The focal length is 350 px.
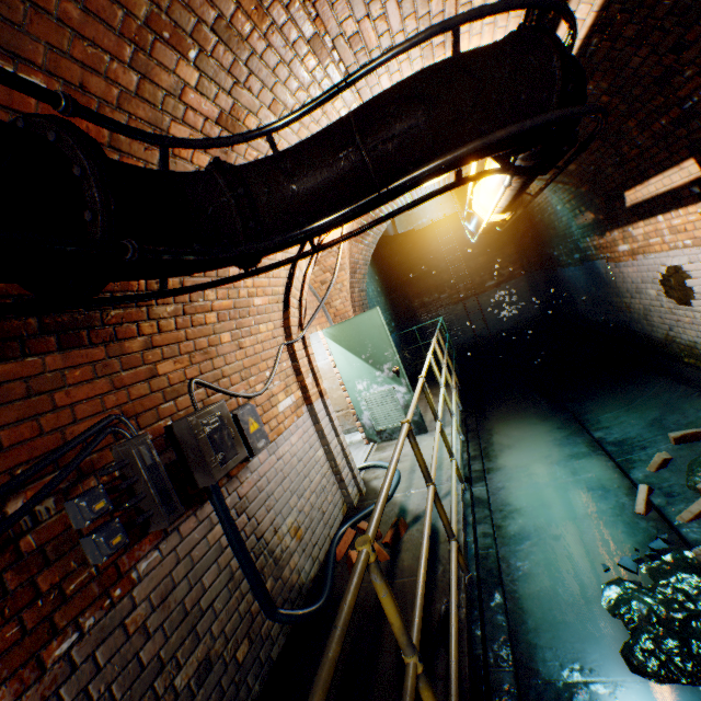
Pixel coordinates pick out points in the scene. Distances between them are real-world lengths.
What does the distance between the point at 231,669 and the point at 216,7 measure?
374 centimetres

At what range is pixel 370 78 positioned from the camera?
2.72 m

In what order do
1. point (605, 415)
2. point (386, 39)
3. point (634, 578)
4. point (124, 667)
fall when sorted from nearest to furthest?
1. point (124, 667)
2. point (386, 39)
3. point (634, 578)
4. point (605, 415)

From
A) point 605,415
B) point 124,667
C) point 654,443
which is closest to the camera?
point 124,667

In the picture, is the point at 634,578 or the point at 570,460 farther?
the point at 570,460

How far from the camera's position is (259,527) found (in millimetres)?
2824

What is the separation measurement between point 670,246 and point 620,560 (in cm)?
368

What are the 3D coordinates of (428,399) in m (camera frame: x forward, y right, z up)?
(3.72, 0.83, -0.52)

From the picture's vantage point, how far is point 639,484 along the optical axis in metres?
3.85

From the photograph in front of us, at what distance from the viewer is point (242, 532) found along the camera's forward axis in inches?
104

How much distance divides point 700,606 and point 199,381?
13.7 feet

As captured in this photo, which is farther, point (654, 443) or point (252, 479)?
point (654, 443)

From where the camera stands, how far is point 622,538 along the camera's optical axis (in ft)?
11.6

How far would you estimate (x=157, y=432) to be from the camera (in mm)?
2236

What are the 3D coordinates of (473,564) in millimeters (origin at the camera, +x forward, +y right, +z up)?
(3578, 1258, -2186)

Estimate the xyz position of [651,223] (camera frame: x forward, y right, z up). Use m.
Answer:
(4.48, 3.85, 1.62)

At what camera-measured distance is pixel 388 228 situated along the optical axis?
58.3 feet

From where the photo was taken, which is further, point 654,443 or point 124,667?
point 654,443

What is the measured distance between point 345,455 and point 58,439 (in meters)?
3.09

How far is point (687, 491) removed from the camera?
3596mm

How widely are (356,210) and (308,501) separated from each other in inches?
115

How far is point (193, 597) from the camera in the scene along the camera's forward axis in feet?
7.02

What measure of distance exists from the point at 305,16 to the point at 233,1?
20.0 inches
